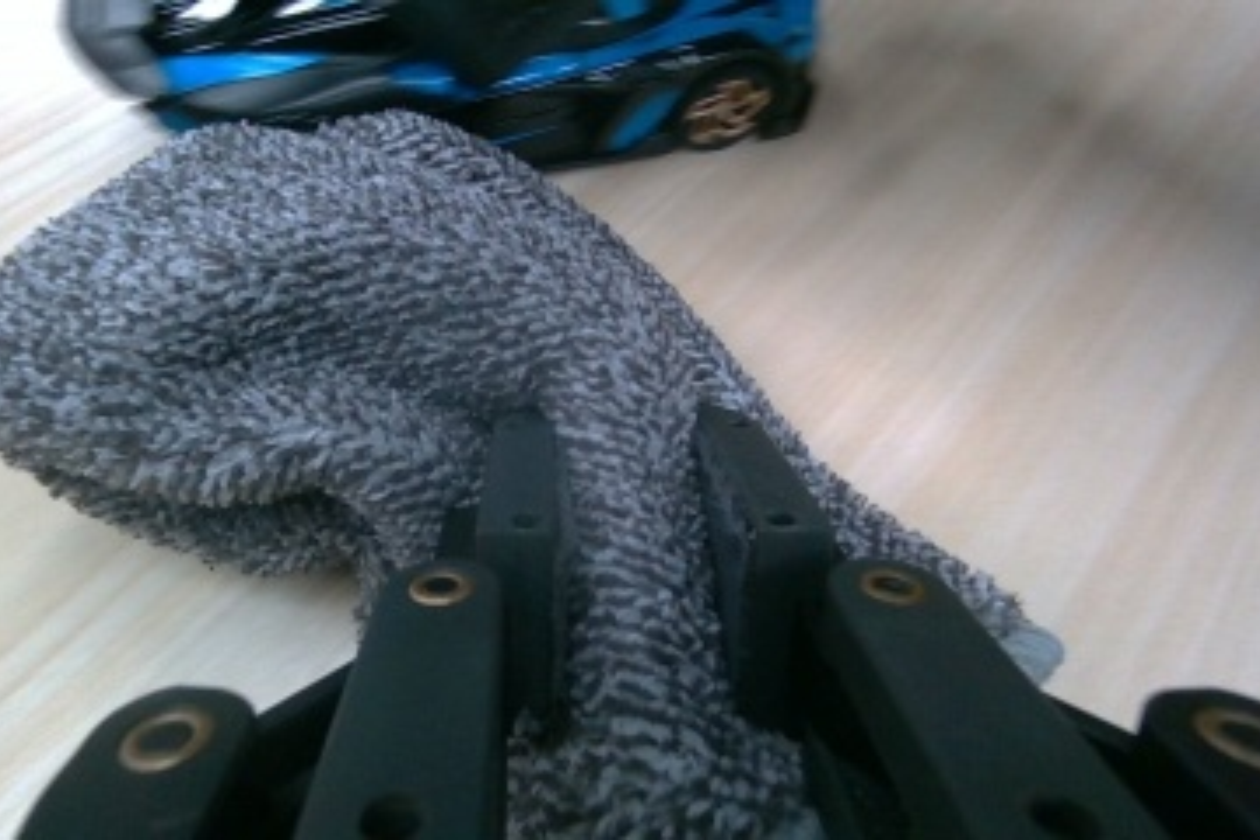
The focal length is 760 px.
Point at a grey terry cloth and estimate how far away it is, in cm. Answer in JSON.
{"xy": [239, 355], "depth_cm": 8.6}
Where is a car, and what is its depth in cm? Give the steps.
Location: (579, 78)
Edge pixels: (117, 84), (813, 84)
Apparent size = 813 - 117 = 696 px
Actual size ~ 13.4 cm
Distance = focal length * actual size / apparent size = 760 * 13.4 / 696 = 14.6 cm
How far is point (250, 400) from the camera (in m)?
0.085
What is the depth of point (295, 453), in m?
0.083
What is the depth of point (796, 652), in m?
0.075
